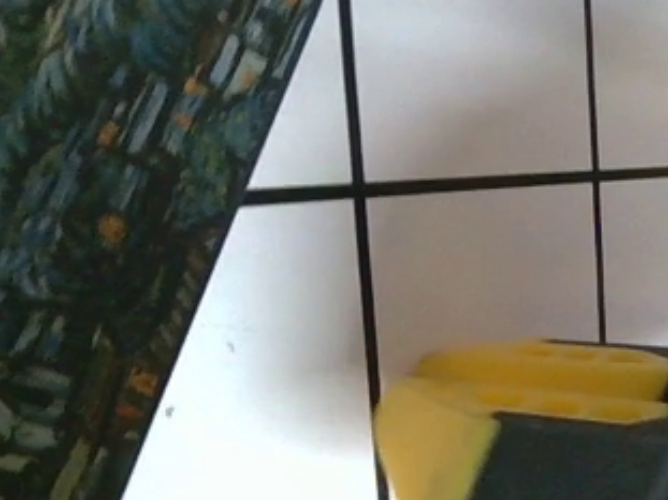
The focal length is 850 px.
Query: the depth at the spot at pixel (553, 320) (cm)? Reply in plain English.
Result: 26cm.
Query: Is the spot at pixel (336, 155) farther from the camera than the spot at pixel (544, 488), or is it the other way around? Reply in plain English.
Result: The spot at pixel (336, 155) is more distant.
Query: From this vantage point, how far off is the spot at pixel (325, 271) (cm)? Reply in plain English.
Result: Maybe 21cm.
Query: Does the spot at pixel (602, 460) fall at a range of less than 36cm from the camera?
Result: yes
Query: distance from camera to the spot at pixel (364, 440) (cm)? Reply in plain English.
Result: Approximately 21cm.
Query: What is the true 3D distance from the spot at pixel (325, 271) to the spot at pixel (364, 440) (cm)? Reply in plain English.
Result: Estimated: 4cm.
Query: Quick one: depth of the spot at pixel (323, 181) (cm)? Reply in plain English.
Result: I'd estimate 21cm.
